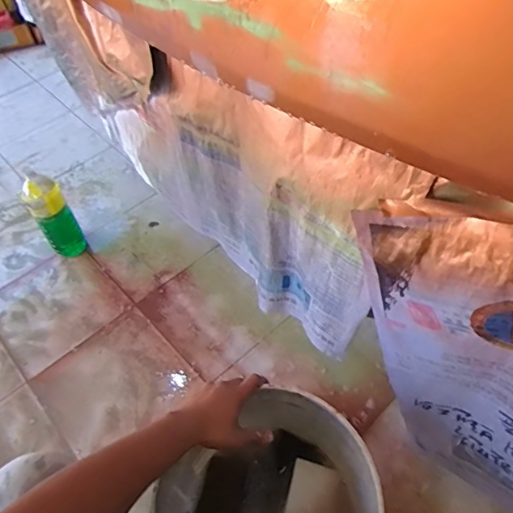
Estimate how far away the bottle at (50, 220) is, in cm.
122.2
